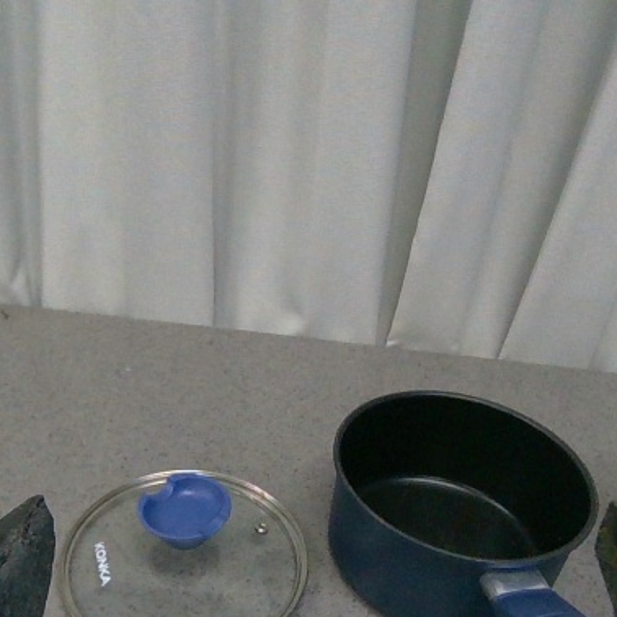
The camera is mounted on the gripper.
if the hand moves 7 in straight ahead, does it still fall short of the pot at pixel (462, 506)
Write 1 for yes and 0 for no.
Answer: 1
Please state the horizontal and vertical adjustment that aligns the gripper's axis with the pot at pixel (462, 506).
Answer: 14.8 cm to the right, 25.9 cm down
